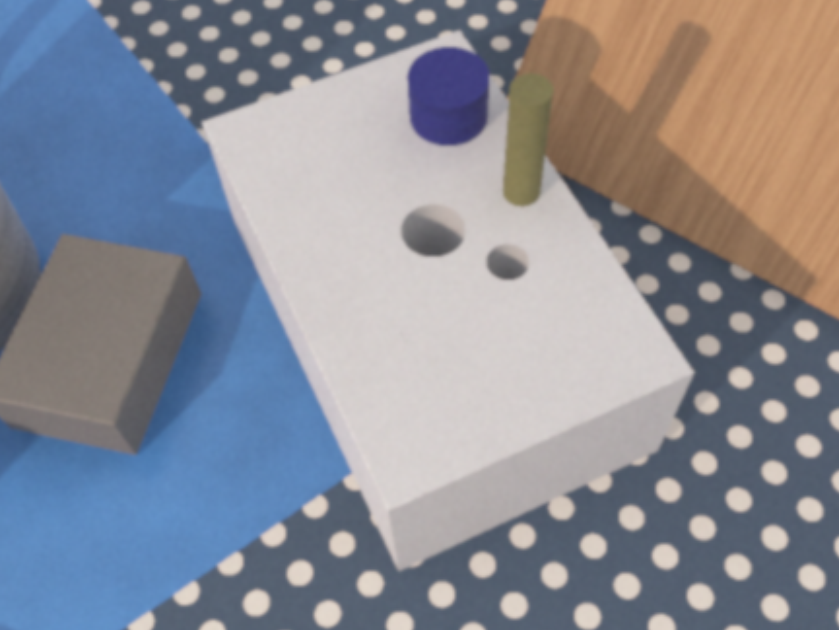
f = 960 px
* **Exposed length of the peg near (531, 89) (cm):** 4 cm
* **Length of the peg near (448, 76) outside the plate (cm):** 2 cm
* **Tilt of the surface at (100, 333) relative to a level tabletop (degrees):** 0°
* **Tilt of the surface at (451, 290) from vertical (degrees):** 90°
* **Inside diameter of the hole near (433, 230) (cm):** 2 cm
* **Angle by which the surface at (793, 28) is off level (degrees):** 50°
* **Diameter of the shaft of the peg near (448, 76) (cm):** 3 cm
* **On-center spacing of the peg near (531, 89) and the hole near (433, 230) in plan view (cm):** 3 cm
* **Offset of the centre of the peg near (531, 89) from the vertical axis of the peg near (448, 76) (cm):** 4 cm
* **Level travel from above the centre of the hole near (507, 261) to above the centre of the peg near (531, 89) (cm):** 3 cm
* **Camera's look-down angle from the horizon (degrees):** 58°
